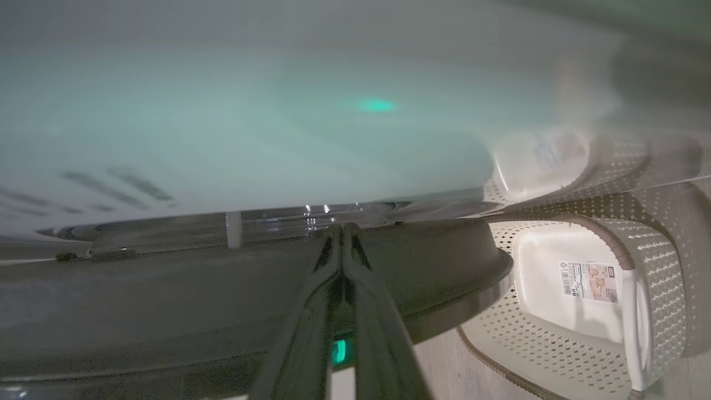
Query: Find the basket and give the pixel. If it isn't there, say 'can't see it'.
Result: column 560, row 334
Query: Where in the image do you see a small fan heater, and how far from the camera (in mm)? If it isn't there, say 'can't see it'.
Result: can't see it
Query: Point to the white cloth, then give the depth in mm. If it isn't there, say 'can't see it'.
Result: can't see it
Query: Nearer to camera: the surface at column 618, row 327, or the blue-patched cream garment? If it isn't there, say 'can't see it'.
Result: can't see it
